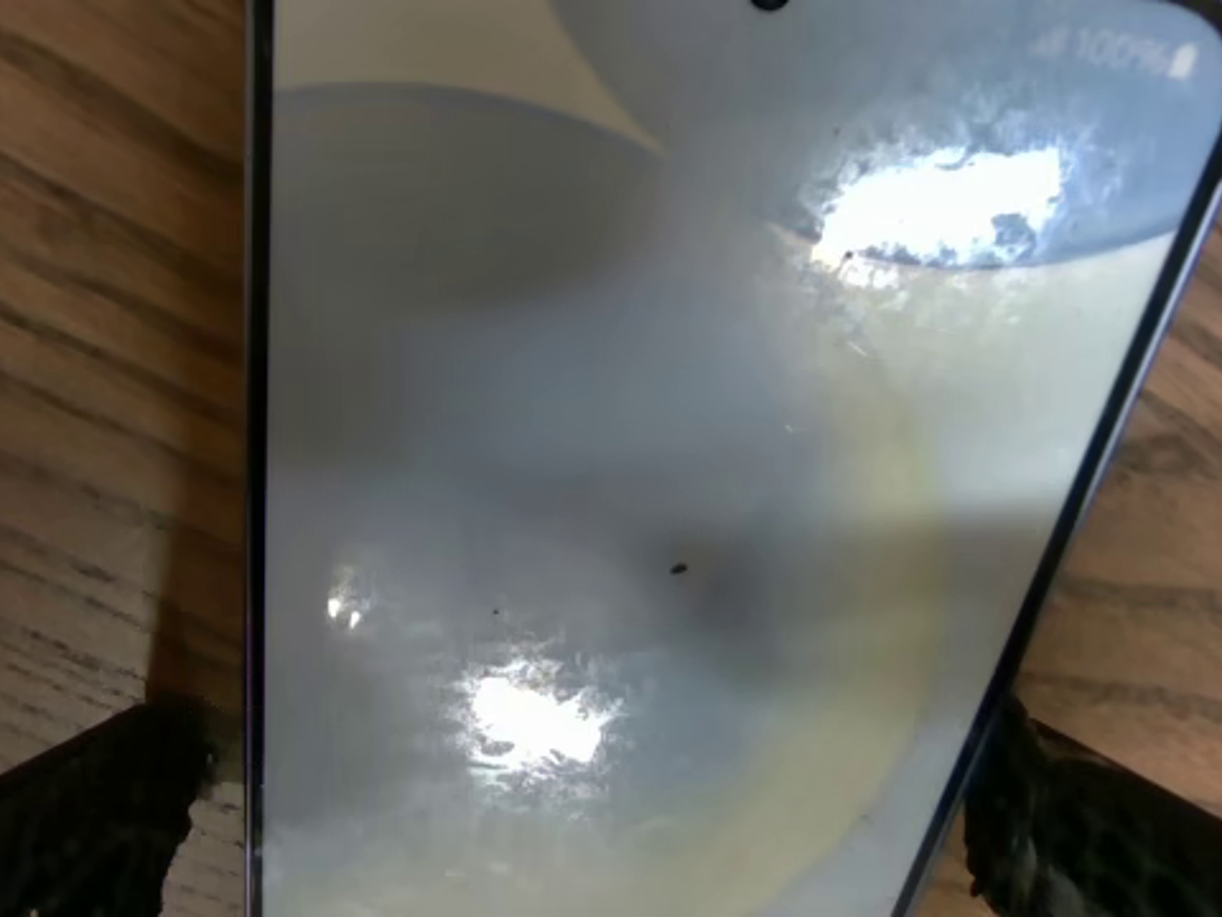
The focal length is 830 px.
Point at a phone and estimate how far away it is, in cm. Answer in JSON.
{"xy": [721, 266], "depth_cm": 6.7}
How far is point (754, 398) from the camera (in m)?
0.07
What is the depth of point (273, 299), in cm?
6.9
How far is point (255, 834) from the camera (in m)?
0.09
